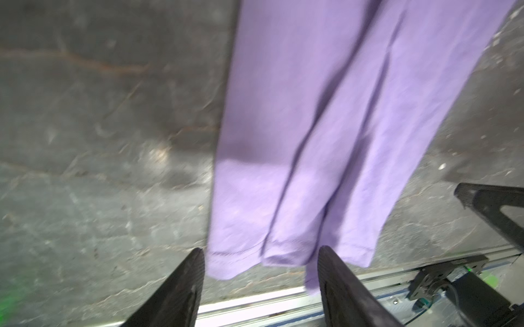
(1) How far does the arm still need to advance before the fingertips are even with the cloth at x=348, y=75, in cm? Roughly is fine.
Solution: 6 cm forward.
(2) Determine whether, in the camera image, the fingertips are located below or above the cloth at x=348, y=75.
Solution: In the camera image, the fingertips are below the cloth at x=348, y=75.
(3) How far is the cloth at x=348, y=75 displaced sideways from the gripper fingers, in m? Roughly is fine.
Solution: Looks like 0.05 m to the right.
